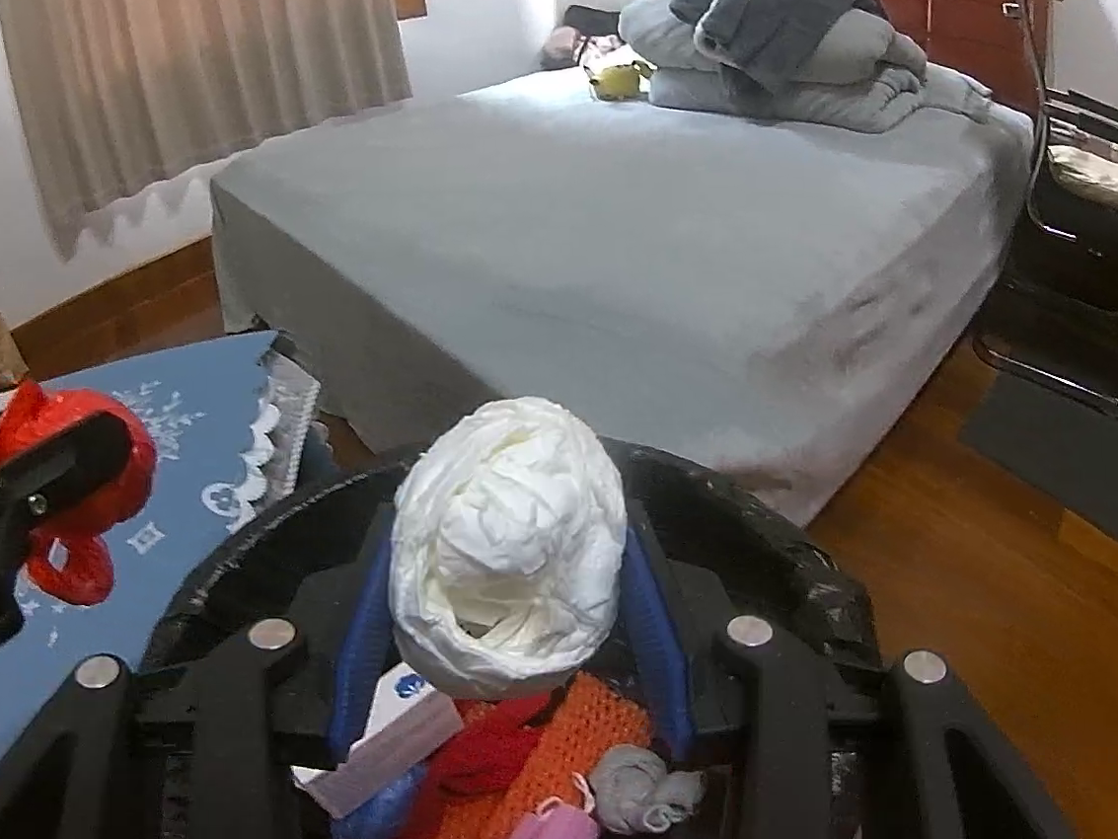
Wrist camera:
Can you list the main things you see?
I see a crumpled white wad, a black bin with colourful items in it, a red plastic item, a blue patterned cloth, a bed with folded bedding, a curtain and a chair.
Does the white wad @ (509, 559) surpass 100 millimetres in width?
nope
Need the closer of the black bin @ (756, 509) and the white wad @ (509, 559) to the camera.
the white wad
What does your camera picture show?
My gripper is holding a crumpled white wad over a black bin in a bedroom.
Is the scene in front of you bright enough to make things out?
Yes, it's well lit
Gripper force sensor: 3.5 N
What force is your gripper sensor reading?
3.5 N
